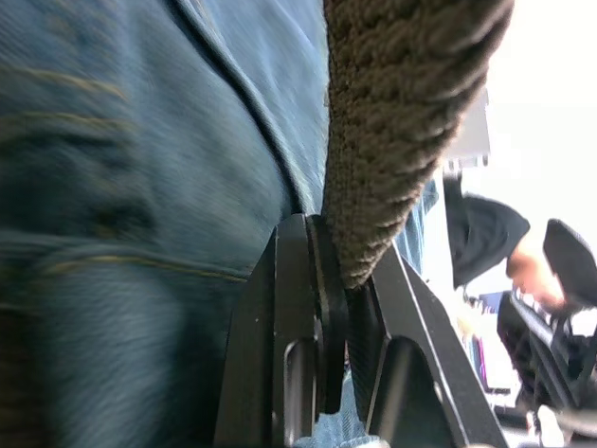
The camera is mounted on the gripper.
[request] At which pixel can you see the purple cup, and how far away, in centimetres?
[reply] no purple cup visible
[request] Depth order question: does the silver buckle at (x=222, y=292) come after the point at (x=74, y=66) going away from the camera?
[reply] no silver buckle in this image
